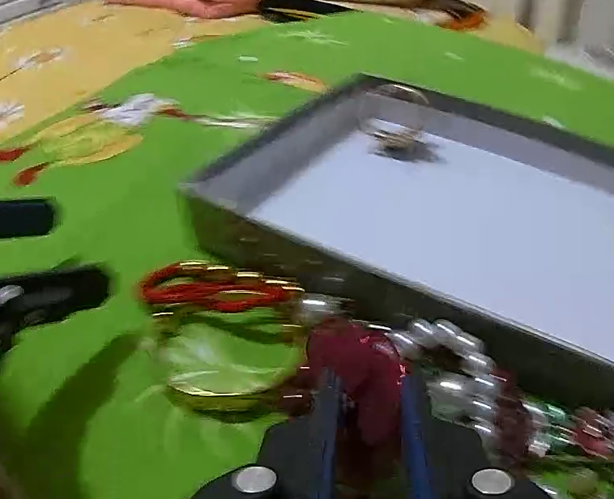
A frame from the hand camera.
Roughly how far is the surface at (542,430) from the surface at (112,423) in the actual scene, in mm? 146 mm
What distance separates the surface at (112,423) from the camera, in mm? 161 mm
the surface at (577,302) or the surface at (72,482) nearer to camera The surface at (72,482)
